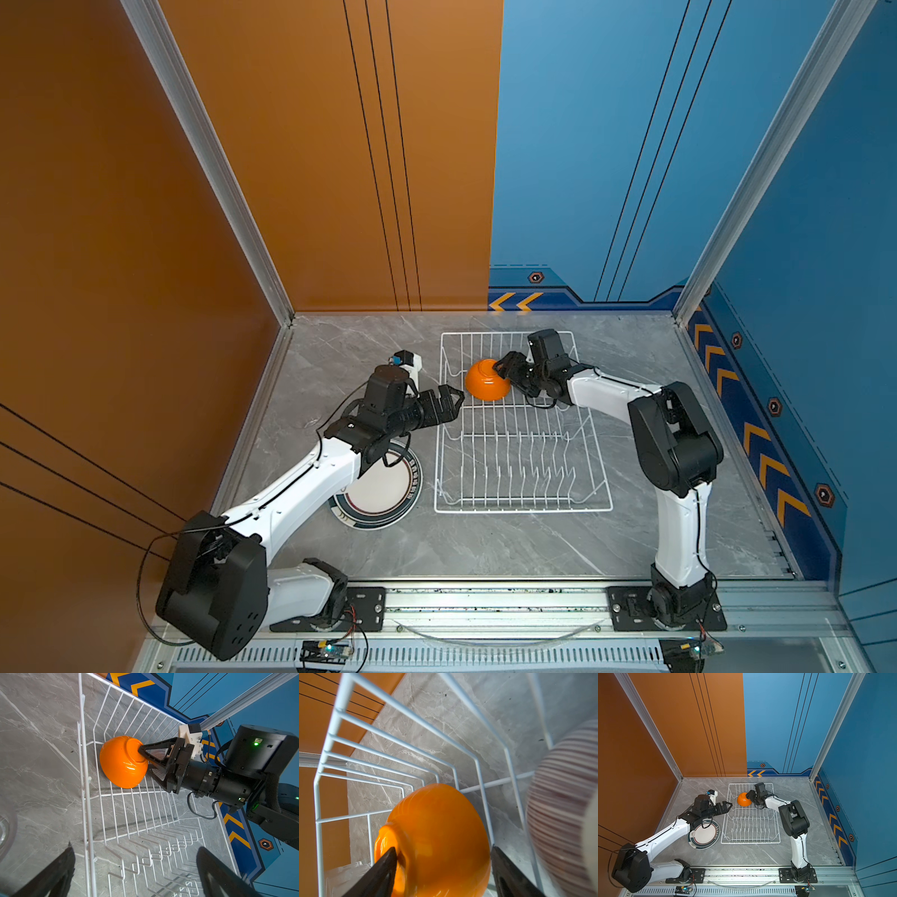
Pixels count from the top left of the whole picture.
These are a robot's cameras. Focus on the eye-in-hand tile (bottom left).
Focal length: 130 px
How much should the hand move in the plane perpendicular to the gripper's axis to point right at the orange bowl at column 121, row 764?
left 2.7 centimetres, up 1.0 centimetres
how far ahead of the gripper tips is the orange bowl at column 121, row 764 along its axis
about 17.0 centimetres
